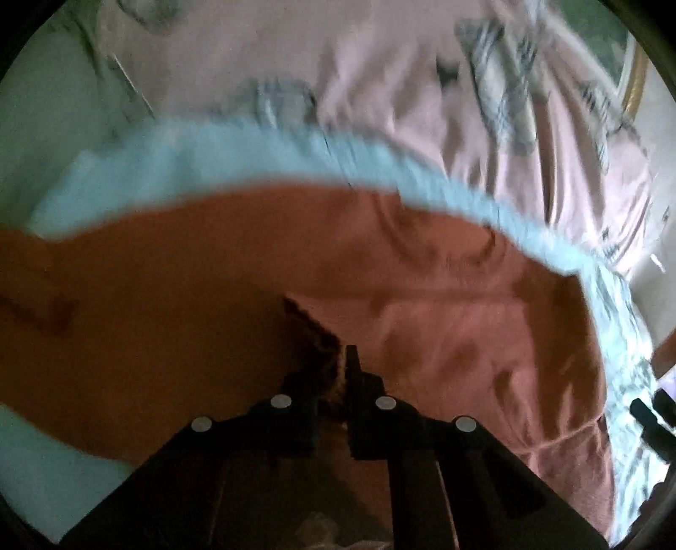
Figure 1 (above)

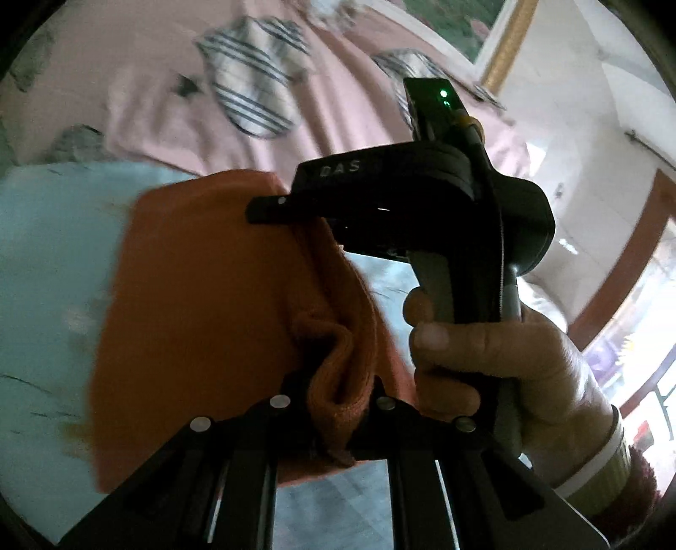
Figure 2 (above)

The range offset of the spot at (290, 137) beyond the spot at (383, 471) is 16.9 centimeters.
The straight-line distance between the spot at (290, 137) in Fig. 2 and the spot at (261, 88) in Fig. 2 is 9.3 centimeters.
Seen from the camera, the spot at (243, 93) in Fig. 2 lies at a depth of 28.0 centimeters.
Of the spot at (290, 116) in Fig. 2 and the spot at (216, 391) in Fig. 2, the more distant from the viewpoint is the spot at (290, 116) in Fig. 2.
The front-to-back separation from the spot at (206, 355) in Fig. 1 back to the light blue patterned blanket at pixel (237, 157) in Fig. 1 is 9.8 centimeters.
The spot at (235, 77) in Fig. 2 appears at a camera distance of 25.7 centimeters.
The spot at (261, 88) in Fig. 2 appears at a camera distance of 28.3 centimeters.
